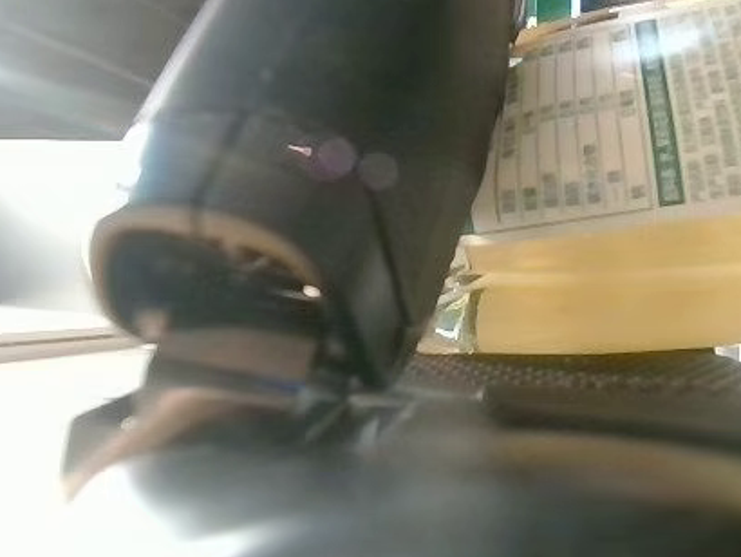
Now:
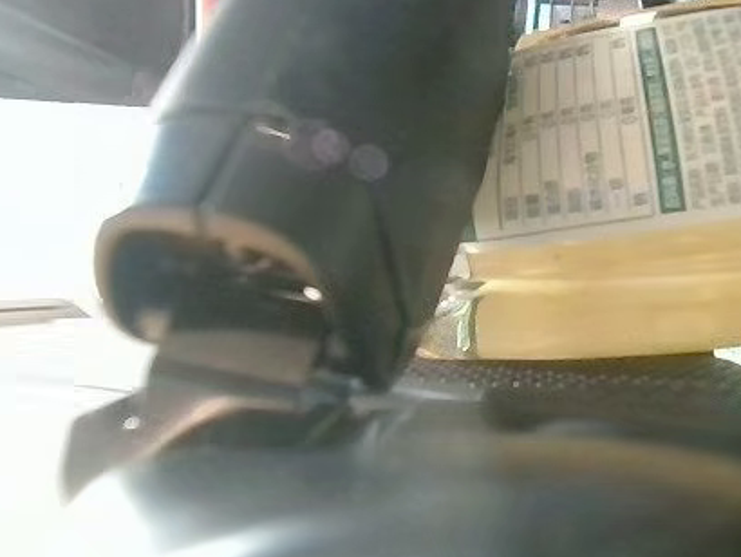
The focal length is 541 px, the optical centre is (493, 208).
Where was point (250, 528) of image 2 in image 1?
on the gripper
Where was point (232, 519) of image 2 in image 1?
on the gripper
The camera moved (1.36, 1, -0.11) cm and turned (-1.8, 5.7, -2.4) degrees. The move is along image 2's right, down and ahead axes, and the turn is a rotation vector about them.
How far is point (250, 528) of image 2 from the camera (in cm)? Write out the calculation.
Match in image 1: it moves with the camera, so can't triangulate
Estimated depth ≈ 4.6 cm
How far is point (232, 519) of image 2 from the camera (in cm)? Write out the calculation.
Match in image 1: it moves with the camera, so can't triangulate
Estimated depth ≈ 4.7 cm
